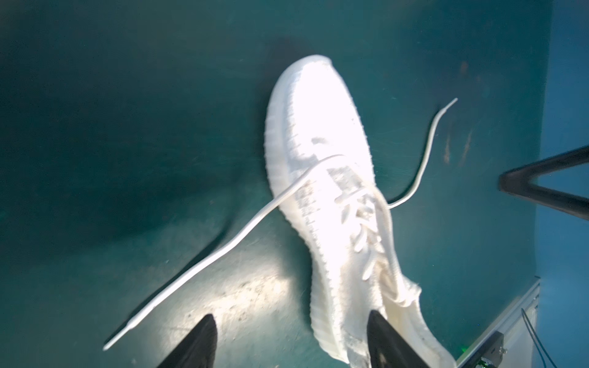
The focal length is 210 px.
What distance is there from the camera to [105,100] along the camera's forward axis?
0.382 ft

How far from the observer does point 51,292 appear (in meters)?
0.116

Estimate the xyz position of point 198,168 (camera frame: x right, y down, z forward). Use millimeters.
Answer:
(-63, -21, 142)

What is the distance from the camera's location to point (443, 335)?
32.7 cm

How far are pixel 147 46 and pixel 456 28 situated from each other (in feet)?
1.080

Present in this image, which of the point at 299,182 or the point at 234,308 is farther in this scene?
the point at 234,308

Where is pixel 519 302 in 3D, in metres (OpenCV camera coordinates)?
(0.522, 0.212, 0.465)

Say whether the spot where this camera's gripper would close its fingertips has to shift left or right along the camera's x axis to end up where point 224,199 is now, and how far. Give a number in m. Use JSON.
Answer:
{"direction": "left", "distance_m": 0.048}

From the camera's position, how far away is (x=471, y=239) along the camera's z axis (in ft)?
1.085

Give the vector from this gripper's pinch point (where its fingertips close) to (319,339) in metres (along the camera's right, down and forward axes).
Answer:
(0.027, 0.066, 0.092)

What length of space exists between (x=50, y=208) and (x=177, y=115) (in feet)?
0.270

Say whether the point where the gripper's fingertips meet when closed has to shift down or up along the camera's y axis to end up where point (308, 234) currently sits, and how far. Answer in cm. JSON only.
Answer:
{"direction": "up", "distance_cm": 2.7}

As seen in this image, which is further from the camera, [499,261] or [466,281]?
[499,261]

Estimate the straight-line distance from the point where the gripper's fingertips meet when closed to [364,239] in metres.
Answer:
0.076

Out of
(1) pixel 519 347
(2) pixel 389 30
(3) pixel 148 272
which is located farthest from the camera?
(1) pixel 519 347

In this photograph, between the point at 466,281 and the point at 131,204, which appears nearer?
the point at 131,204

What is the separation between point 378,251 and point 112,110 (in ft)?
0.608

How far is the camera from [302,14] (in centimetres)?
16.1

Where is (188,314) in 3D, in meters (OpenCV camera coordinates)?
(-0.074, 0.077, 0.150)

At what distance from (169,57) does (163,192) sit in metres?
0.078

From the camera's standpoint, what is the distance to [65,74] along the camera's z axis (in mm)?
108

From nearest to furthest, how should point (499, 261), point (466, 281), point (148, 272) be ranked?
point (148, 272), point (466, 281), point (499, 261)

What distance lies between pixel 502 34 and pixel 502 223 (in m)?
0.285

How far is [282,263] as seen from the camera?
0.180 meters

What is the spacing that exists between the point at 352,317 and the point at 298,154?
11.6 cm

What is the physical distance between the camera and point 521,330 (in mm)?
489

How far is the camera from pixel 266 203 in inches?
6.57
